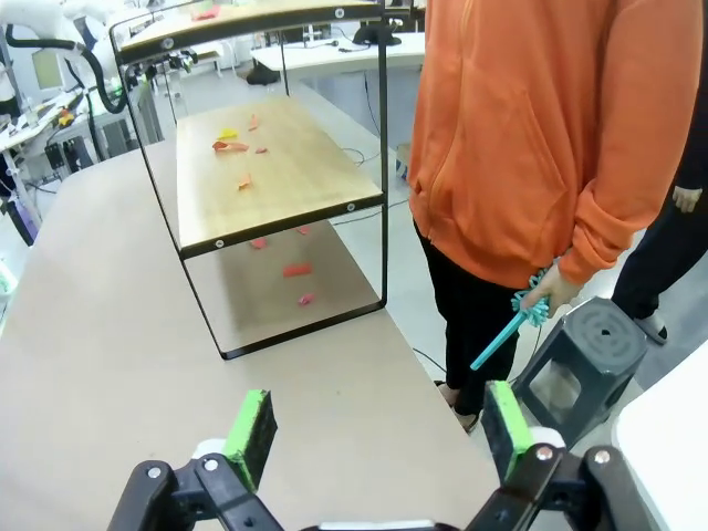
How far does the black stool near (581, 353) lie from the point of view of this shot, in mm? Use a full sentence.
The black stool near (581, 353) sits 927 millimeters from the camera.
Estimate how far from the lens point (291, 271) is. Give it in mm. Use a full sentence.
From the viewpoint of this photo, point (291, 271) is 552 millimeters away.
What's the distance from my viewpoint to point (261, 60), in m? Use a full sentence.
Point (261, 60) sits 1.682 meters from the camera.
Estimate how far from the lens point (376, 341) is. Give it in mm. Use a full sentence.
The camera is separated from point (376, 341) by 457 millimeters.
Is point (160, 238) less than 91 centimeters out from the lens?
yep
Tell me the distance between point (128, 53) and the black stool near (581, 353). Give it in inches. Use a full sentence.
The real-world distance between point (128, 53) and the black stool near (581, 353) is approximately 43.4 inches.
